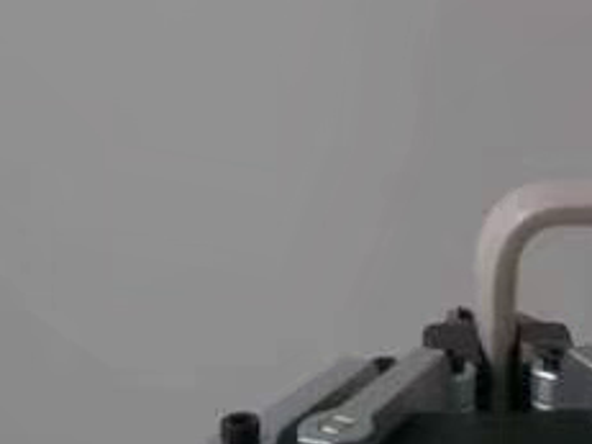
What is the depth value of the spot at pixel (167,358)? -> ~58.9 cm
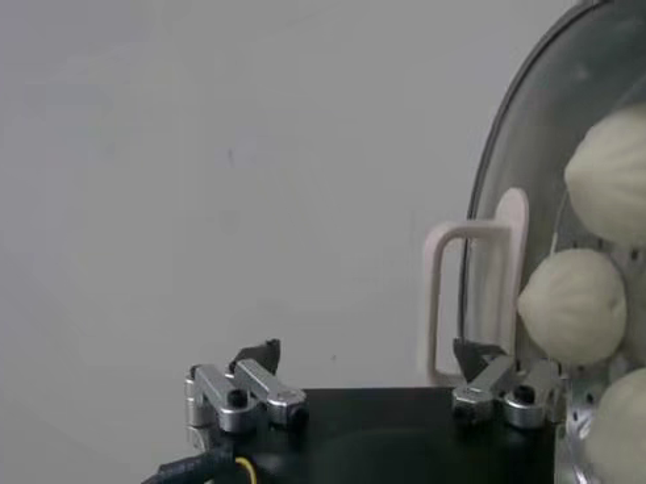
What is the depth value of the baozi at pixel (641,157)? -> ~21.0 cm
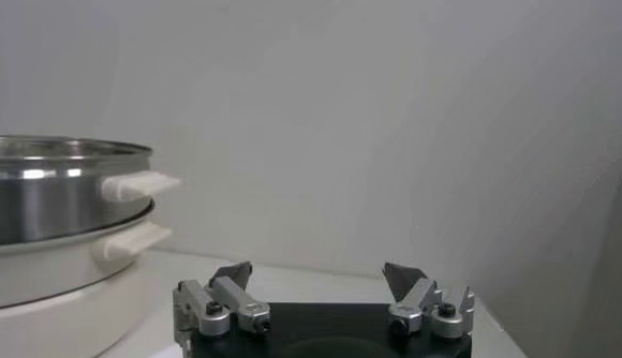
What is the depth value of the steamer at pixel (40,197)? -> ~29.2 cm
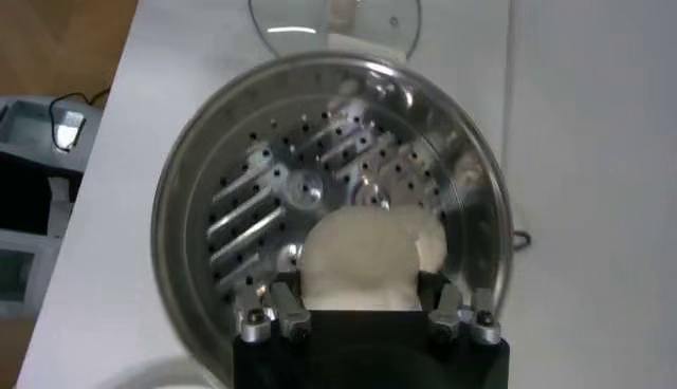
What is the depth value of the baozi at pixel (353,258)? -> ~23.1 cm
